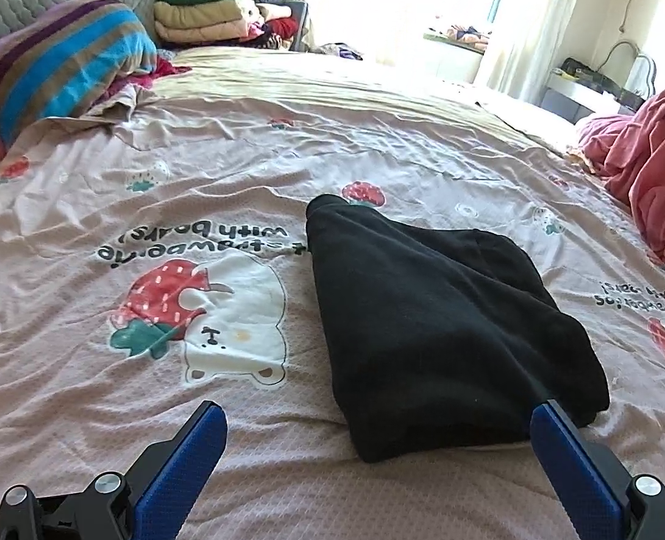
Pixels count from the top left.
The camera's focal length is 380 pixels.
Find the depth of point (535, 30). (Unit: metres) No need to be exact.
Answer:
2.21 m
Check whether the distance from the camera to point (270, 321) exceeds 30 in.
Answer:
no
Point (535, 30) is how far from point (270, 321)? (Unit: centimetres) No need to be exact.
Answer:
318 cm
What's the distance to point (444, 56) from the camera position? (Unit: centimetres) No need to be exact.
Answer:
247 cm
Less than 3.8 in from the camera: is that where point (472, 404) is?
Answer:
no
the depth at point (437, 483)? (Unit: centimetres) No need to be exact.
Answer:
19 cm
